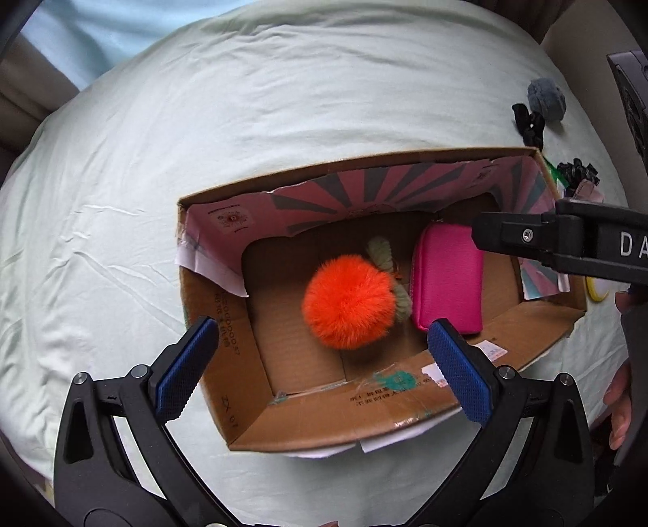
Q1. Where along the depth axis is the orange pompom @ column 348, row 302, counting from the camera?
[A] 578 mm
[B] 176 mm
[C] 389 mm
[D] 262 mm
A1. [B]

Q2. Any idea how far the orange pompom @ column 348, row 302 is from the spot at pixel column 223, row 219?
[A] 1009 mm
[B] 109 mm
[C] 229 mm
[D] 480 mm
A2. [B]

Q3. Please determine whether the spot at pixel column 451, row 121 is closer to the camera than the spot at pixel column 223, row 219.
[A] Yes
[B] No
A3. [B]

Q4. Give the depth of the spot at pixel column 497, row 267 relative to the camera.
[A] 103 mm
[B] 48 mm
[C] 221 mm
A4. [C]

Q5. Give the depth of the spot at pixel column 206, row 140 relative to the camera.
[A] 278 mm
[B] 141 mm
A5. [A]

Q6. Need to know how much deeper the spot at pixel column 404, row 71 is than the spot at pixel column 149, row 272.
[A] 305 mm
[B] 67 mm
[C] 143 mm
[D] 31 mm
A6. [B]

